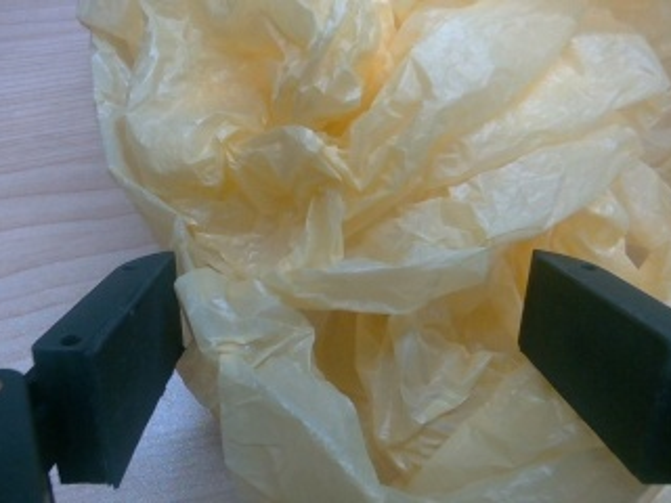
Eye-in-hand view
The z-distance from the camera to the surface at [374, 302] is 8 cm.
Relative to the camera, the surface at [55, 105] sits at a depth of 18 cm.
As far as I can tell, the surface at [338, 227] is 8 cm from the camera.
In this image, the depth of the surface at [212, 101] is roughly 9 cm.
The depth of the surface at [412, 214] is 9 cm.
The distance from the camera to the surface at [223, 114] is 9 cm.
In this image, the depth of the surface at [388, 474] is roughly 9 cm.
